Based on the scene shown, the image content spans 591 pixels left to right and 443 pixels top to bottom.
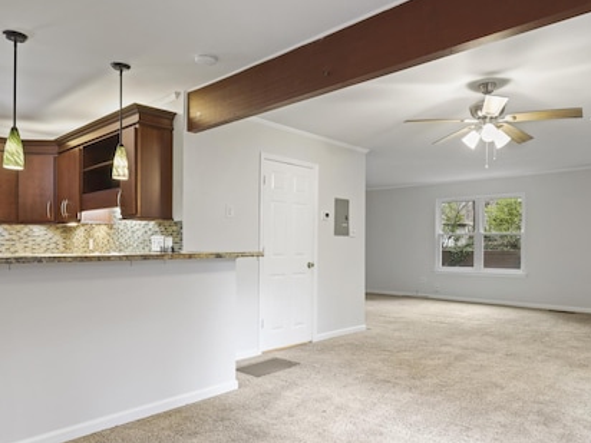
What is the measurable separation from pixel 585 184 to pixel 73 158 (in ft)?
24.4

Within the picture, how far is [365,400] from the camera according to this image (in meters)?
3.26

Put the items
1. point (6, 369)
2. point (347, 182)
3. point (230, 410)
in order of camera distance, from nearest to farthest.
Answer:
point (6, 369), point (230, 410), point (347, 182)

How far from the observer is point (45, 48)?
333cm

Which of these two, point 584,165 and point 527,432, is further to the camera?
point 584,165

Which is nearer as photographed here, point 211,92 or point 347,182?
point 211,92

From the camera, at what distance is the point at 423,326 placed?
619cm

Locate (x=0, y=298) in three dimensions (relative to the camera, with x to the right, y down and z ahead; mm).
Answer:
(-1543, 415, 2547)

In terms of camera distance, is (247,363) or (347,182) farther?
(347,182)

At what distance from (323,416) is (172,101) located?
303 cm

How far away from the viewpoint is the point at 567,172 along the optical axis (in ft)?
24.6

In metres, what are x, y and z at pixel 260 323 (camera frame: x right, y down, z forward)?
(-0.35, 1.05, 4.73)

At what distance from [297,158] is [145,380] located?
2.95 m

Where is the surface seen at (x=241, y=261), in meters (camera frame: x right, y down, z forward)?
(-0.51, 0.40, 4.53)

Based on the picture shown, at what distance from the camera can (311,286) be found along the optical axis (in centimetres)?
530

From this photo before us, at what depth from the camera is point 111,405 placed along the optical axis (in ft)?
9.54

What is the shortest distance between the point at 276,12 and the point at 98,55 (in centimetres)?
147

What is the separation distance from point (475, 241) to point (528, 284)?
1.28 metres

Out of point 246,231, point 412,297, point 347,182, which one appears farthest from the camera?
point 412,297

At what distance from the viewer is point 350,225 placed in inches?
229

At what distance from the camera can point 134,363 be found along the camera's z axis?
3.04 m

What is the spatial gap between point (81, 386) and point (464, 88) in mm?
3508

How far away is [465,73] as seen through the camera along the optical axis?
11.3ft
